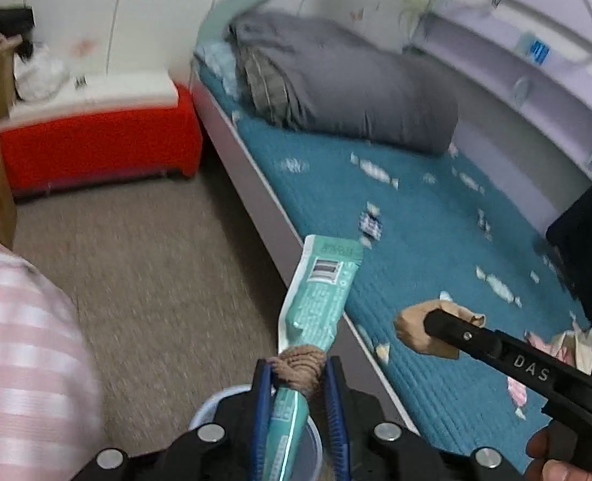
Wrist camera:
How far away from the viewer does the spot at pixel x=54, y=259 sit? Round it.
88 centimetres.
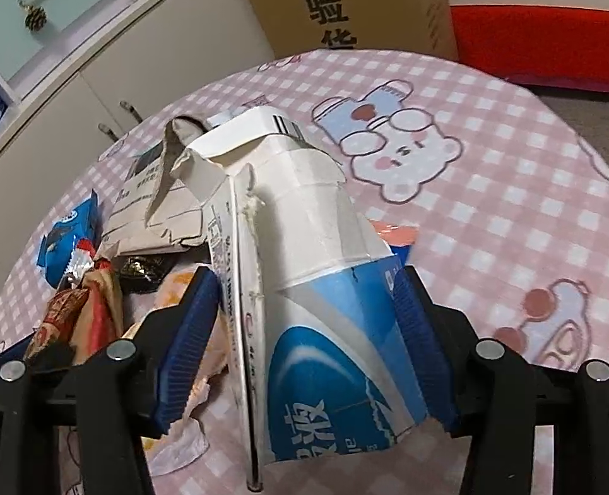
How far away from the viewer does the spot at pixel x=509, y=325 sit? Round it.
17 centimetres.
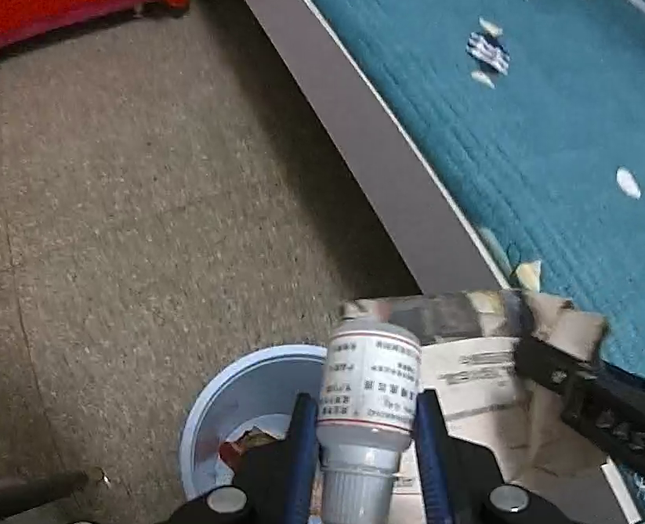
How far away from the viewer does the spot at pixel x=248, y=17 sit? Round it.
114 centimetres.
